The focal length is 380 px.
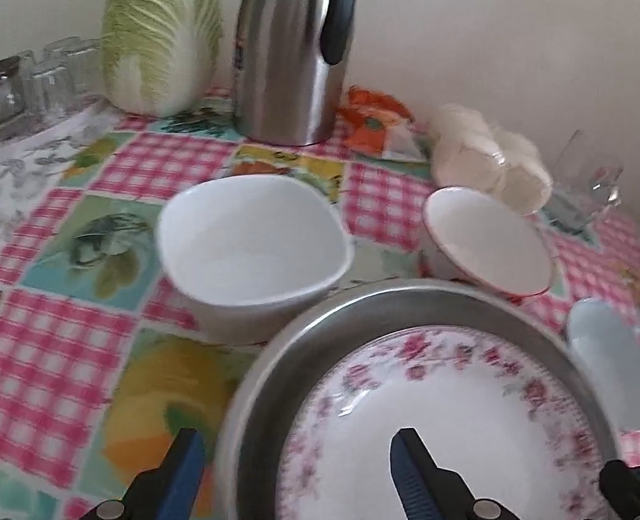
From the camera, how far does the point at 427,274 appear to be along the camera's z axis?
0.881ft

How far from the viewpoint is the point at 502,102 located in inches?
20.19

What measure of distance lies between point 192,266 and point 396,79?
1.444ft

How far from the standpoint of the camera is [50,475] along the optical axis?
149 mm

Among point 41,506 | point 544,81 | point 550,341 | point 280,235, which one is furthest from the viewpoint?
point 544,81

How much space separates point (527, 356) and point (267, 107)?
1.122 feet

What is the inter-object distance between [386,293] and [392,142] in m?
0.25

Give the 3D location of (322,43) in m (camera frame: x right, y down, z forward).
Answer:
(0.006, -0.195, 0.302)

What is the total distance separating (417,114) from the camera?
1.820ft

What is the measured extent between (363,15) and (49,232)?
18.78 inches

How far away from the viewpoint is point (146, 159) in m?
0.36

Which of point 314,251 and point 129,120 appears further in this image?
point 129,120

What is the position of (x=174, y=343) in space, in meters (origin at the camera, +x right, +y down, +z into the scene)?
(-0.092, 0.051, 0.226)

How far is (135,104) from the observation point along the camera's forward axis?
0.40 metres

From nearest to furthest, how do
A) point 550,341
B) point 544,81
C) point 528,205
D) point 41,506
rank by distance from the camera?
point 41,506
point 550,341
point 528,205
point 544,81

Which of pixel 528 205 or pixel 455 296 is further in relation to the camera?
pixel 528 205

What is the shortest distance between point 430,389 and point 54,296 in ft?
0.87

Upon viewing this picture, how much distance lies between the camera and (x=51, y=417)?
17.3 centimetres

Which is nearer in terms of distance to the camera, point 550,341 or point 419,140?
point 550,341

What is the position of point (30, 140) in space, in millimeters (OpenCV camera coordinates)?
(-359, -177, 369)

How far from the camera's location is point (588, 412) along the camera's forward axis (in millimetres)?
181

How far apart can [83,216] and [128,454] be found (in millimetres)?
220

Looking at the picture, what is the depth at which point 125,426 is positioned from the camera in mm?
182
